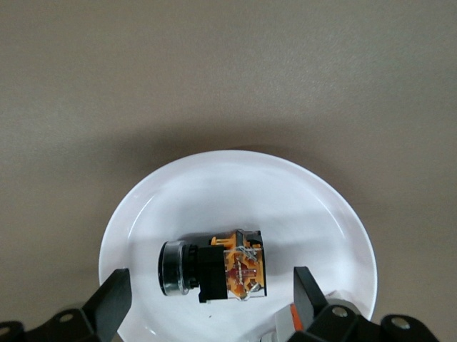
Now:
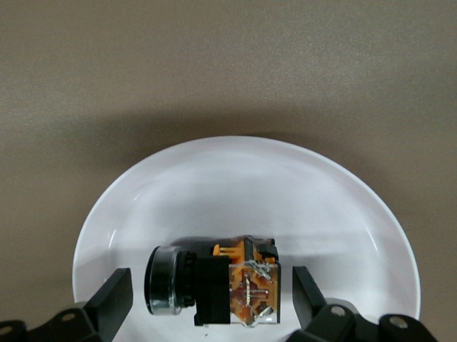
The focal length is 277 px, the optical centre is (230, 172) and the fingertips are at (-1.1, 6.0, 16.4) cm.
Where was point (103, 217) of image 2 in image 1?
[122, 221]
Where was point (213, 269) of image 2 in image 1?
[211, 256]
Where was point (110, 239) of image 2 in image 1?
[127, 237]
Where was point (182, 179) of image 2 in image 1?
[184, 187]
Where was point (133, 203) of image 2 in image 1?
[145, 208]
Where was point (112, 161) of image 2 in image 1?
[126, 175]
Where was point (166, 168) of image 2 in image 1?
[171, 178]
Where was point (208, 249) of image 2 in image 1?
[207, 240]
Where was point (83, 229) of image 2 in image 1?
[106, 232]
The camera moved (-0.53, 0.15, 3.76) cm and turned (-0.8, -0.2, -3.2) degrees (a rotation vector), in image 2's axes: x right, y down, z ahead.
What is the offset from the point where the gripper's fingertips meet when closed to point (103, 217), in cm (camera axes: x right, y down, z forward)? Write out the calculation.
Match in image 1: (122, 221)
Lens distortion: small
With the camera's turn undone = (122, 221) rotated by (0.8, 0.2, 3.2) degrees = (121, 211)
Disparity in x = 121 - 103 = 18 px
Pixels from centre = 121 - 230 = -109 px
Depth = (focal length · move right - pixels from centre · move ahead) / disparity = (277 · (-0.53) - (-109) · 3.76) / 18 = (-146.81 - (-409.84)) / 18 = 263.03 / 18 = 14.6 cm
Right of the camera = (x - centre x) · depth / focal length = (103 - 230) · 14.6 / 277 = -6.7 cm
Down from the camera = (y - centre y) · depth / focal length = (217 - 172) · 14.6 / 277 = 2.4 cm
From the fingertips = (right, down, depth) - fingertips = (-6.7, 2.4, 14.6) - (-1.1, 6.0, 16.4) = (-5.6, -3.6, -1.8) cm
Between the fingers? no
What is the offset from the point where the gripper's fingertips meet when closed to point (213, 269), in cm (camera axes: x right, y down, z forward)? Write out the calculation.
Match in image 1: (211, 256)
Lens distortion: small
With the camera's turn undone = (211, 256) rotated by (0.8, 0.2, 3.2) degrees = (208, 251)
Disparity in y = 251 - 269 = -18 px
Pixels from centre = 251 - 172 = 79 px
Depth = (focal length · move down - pixels from centre · move ahead) / disparity = (277 · 0.15 - 79 · 3.76) / (-18) = (41.55 - 297.04) / (-18) = -255.49 / (-18) = 14.2 cm
Right of the camera = (x - centre x) · depth / focal length = (213 - 230) · 14.2 / 277 = -0.9 cm
Down from the camera = (y - centre y) · depth / focal length = (269 - 172) · 14.2 / 277 = 5.0 cm
From the fingertips = (right, down, depth) - fingertips = (-0.9, 5.0, 14.2) - (-1.1, 6.0, 16.4) = (0.2, -1.0, -2.2) cm
Between the fingers? maybe
